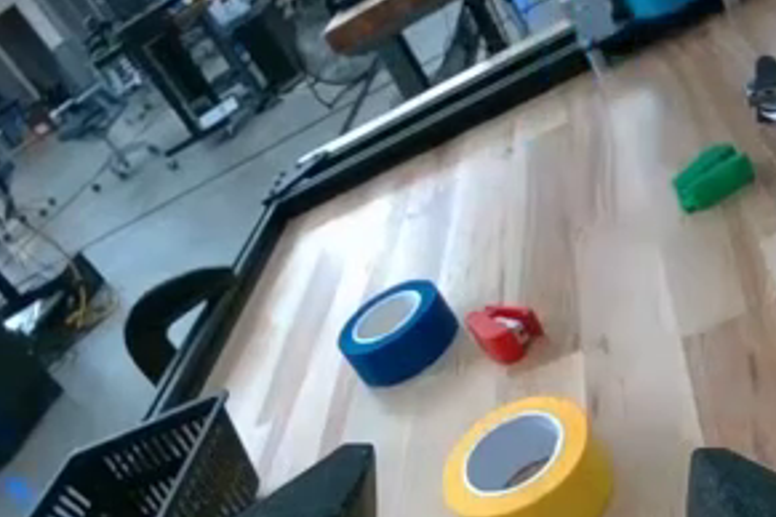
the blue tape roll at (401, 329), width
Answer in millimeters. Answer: That'd be about 59 millimeters.
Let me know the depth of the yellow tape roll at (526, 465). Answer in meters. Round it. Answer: Its depth is about 0.32 meters.
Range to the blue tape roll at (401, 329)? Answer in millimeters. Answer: It's about 447 millimeters away.
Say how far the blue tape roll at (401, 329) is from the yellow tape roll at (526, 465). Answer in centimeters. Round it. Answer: Estimated: 15 centimeters.
